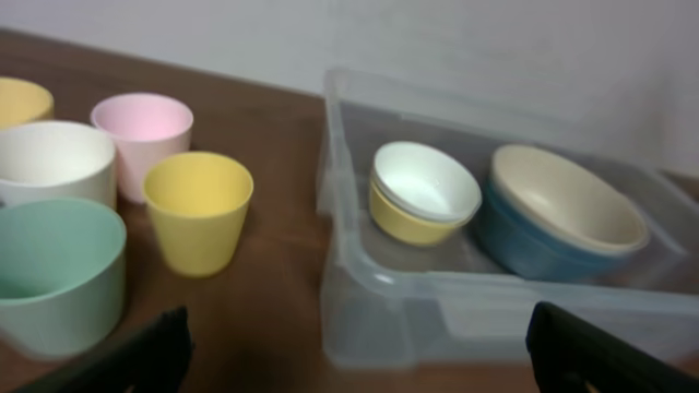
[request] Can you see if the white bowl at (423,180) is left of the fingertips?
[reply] no
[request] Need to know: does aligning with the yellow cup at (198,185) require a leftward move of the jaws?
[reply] yes
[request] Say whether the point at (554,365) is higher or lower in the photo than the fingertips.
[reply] lower
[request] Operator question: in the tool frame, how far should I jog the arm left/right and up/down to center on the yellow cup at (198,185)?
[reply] 13.2 cm left, 5.2 cm down
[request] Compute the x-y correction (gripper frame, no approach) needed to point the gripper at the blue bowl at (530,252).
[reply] 17.7 cm right, 13.2 cm down
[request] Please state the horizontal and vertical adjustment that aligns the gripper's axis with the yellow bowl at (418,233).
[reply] 6.9 cm right, 12.2 cm down
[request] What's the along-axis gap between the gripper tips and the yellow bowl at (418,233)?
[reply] ~24.2 cm
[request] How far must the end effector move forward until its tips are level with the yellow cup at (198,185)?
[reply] ~20.6 cm
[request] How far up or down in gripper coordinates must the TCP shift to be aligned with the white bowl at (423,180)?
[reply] 9.9 cm down
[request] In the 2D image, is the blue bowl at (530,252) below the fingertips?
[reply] no
